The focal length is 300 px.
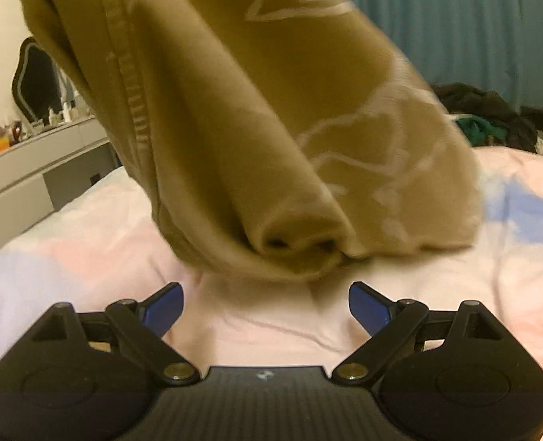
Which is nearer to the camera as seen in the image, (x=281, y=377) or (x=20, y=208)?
(x=281, y=377)

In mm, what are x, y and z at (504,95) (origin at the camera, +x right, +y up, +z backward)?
(1212, 643, -1079)

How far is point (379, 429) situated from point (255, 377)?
0.091 feet

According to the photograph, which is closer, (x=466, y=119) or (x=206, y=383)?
(x=206, y=383)

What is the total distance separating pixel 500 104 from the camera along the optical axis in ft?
2.648

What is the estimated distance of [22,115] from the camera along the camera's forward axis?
1015 millimetres

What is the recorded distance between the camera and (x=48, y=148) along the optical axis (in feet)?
3.076

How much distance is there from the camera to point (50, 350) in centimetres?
5.1

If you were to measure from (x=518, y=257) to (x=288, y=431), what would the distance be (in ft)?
1.042

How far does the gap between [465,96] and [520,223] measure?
0.843m

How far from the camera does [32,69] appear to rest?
1.016 meters

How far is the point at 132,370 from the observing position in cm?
5.3

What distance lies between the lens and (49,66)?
112.9cm

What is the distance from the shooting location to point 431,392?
4.6cm

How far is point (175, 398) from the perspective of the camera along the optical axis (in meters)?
0.049

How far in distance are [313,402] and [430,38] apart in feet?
5.184

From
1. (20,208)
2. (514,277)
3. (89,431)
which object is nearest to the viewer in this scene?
(89,431)

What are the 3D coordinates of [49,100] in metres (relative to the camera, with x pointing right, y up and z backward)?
(-1.212, 0.656, -1.191)

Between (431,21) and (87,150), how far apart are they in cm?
176.3

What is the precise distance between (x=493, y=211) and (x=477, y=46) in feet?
4.391

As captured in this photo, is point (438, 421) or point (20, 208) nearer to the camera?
point (438, 421)

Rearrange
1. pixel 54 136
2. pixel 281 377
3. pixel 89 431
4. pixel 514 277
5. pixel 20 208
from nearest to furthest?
1. pixel 89 431
2. pixel 281 377
3. pixel 514 277
4. pixel 20 208
5. pixel 54 136

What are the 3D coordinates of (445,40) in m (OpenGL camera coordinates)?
(0.854, 0.872, -1.066)
